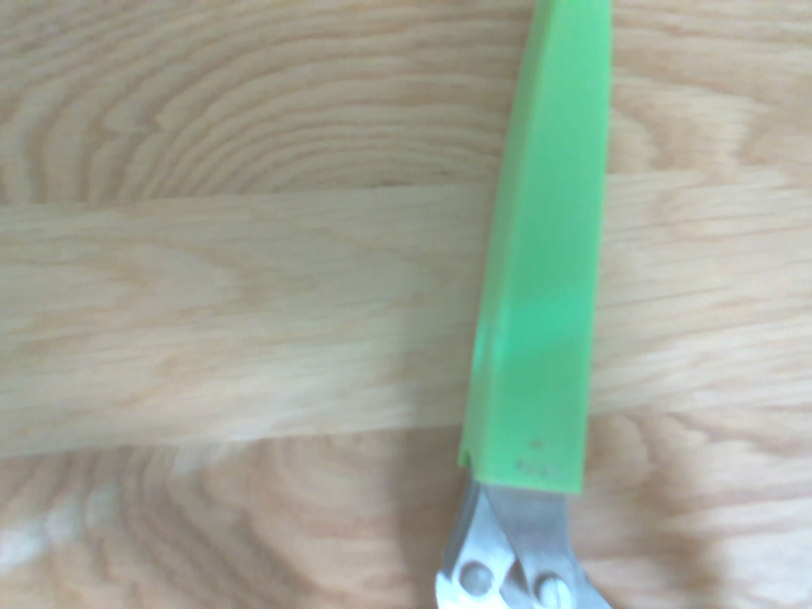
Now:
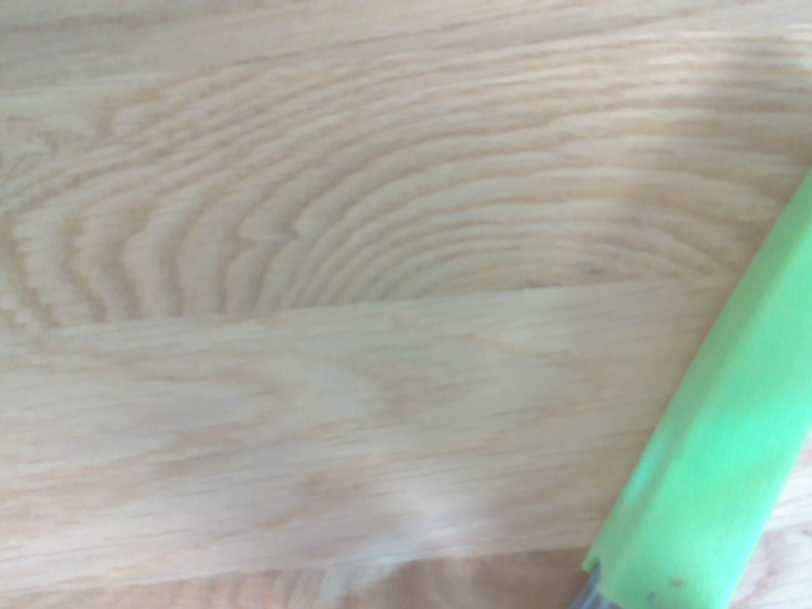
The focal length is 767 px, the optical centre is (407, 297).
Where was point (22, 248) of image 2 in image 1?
out of view
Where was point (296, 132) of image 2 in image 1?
[161, 29]
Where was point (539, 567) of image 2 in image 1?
[382, 445]
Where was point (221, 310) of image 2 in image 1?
[83, 198]
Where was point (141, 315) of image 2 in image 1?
[6, 201]
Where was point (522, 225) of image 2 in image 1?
[377, 126]
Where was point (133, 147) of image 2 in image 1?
[3, 40]
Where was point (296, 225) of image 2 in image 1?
[159, 118]
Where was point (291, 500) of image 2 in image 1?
[147, 380]
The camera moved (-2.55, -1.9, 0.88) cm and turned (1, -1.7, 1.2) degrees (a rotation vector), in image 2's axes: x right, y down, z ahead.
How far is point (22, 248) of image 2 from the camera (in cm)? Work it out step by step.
Same point in image 1: out of view, so can't triangulate
Depth by eye ≈ 15.6 cm
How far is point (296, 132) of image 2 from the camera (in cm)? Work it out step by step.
Same point in image 1: (161, 29)
Lens distortion: small
Without the rotation = (161, 29) rotated by (-1, 1.7, -1.2) degrees = (182, 51)
Shift in x = 182 − 296 = -114 px
Pixels from centre = 182 − 407 = -225 px
Depth = (focal length × move right − pixels from centre × move ahead) / shift = (767 × (-2.55) − (-225) × 0.88) / (-114) = (-1955.85 − (-198)) / (-114) = -1757.85 / (-114) = 15.4 cm
